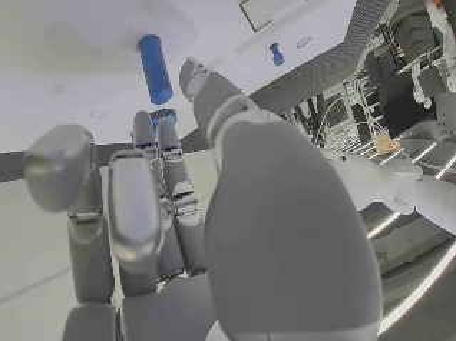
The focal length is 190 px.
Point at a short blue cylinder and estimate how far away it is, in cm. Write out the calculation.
Location: (159, 88)
Endpoints: (147, 36), (163, 103)
Size in pixels = sqrt((163 - 147)^2 + (103 - 36)^2) = 69 px
Physical size ≈ 4.5 cm
Depth = focal length * physical size / size in pixels = 190 * 4.5 / 69 = 12.4 cm
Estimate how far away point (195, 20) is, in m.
0.14
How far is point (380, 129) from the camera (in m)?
2.51
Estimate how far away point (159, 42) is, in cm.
13.1
